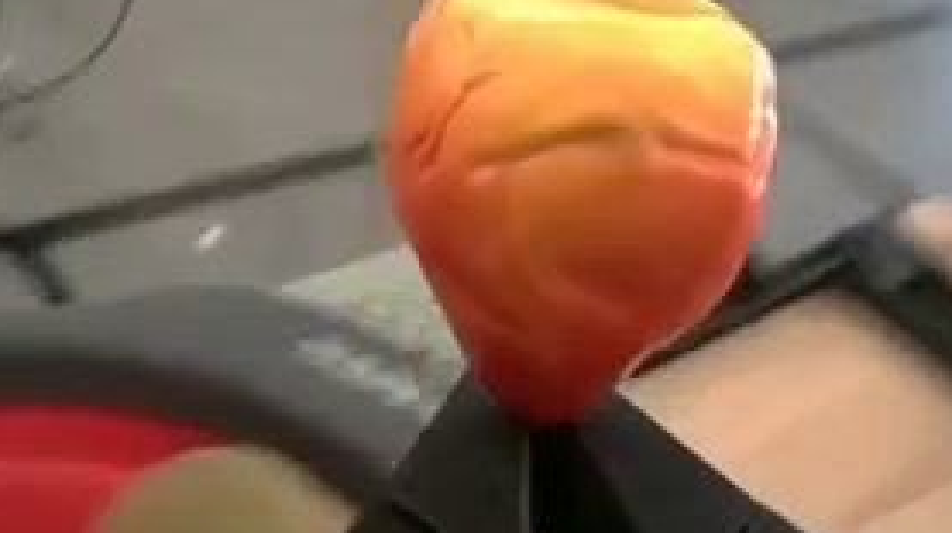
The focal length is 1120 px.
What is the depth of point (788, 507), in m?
0.536
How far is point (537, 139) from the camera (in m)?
0.082
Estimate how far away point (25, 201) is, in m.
1.917
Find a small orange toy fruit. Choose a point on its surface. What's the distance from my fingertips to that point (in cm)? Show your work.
Where the fingertips would meet: pixel (531, 405), depth ≈ 11.0 cm
Small orange toy fruit: pixel (582, 118), depth ≈ 8.2 cm
Forward = object depth - fingertip depth = 8.2 - 11.0 = -2.8 cm
Right of the fingertips ≈ 0.1 cm
Down from the fingertips ≈ -2.6 cm
Total distance = sqrt(forward^2 + right^2 + down^2) = sqrt((-2.8)^2 + 0.1^2 + (-2.6)^2) = 3.8 cm
